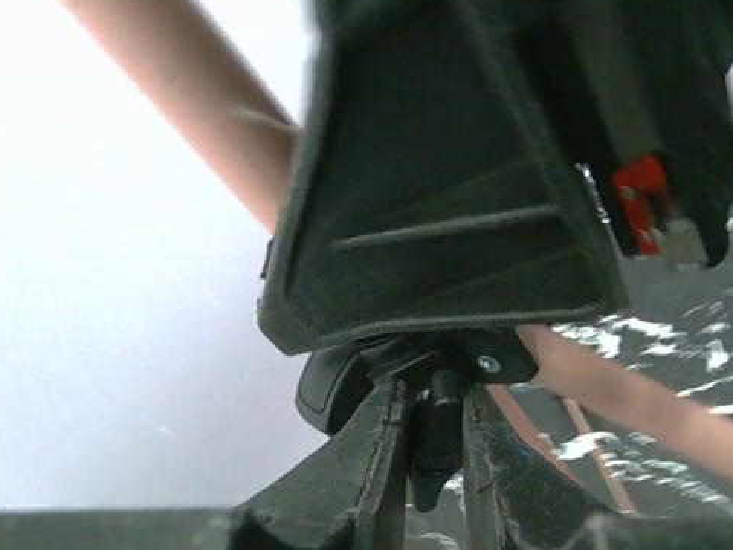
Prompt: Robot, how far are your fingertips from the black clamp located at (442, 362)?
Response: 1 centimetre

